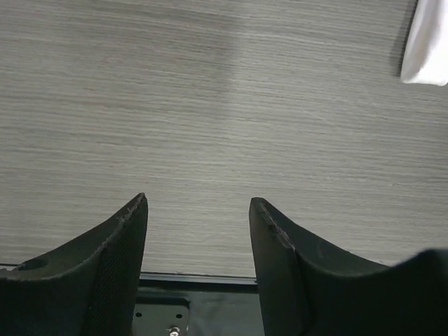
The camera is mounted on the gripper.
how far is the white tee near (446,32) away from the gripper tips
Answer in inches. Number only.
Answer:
8.3
